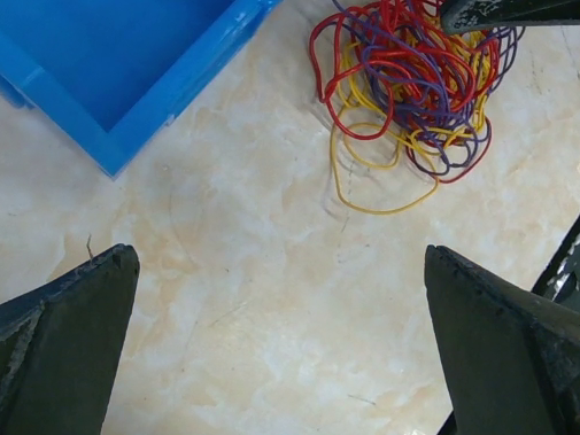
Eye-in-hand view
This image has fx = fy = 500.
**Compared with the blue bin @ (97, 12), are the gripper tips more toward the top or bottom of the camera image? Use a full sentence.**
The gripper tips are nearer the bottom of the camera image than the blue bin @ (97, 12).

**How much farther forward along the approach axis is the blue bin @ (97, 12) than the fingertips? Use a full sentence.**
Along where the gripper points, the separation between its tips and the blue bin @ (97, 12) is 17.4 centimetres.

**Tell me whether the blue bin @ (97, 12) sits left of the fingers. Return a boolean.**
True

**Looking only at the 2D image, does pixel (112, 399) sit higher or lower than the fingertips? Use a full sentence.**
Pixel (112, 399) is lower in the 2D image.

